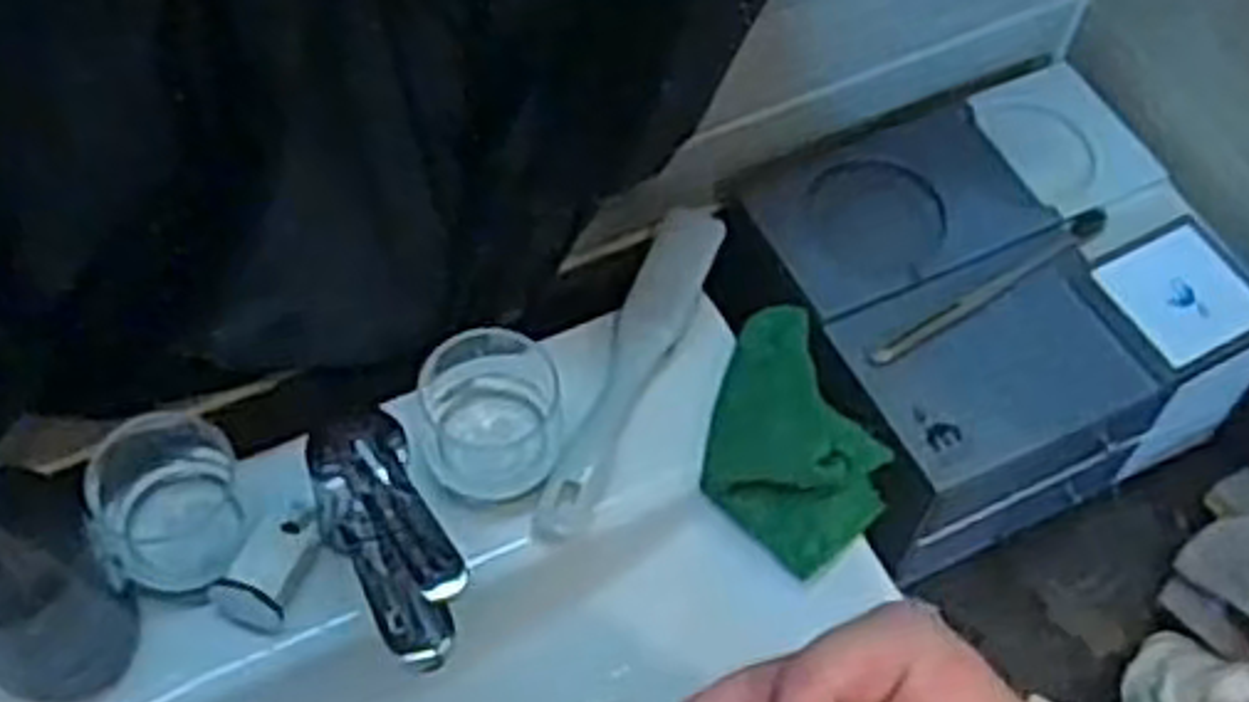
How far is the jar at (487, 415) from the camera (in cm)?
74.6
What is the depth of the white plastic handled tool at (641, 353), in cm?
77.2
